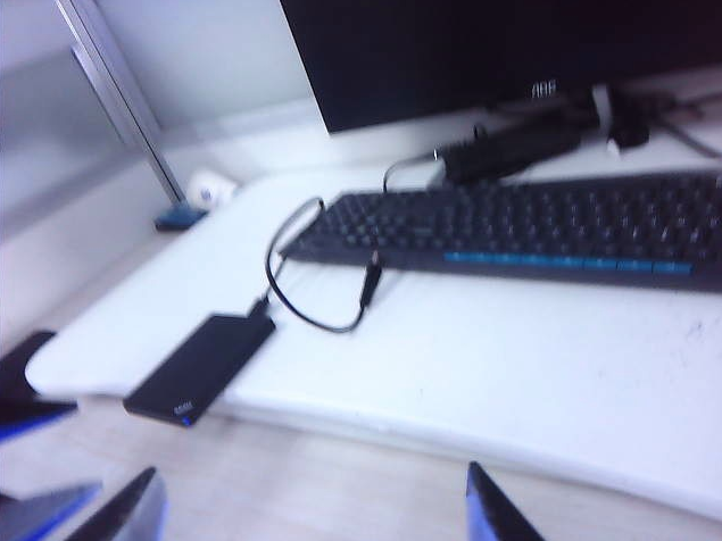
Q: Looking at this photo, is the point at <567, 386> farther from the camera than the point at <284, 499>?
A: no
Q: Which is the more faraway one, the point at <314, 198> or the point at <514, 310>?
A: the point at <314, 198>
Q: the point at <126, 121> further from lens than the point at <536, 508>
A: yes
Q: In this photo, does the point at <115, 174> lie less than 140 centimetres from the point the shot was taken from?
A: yes
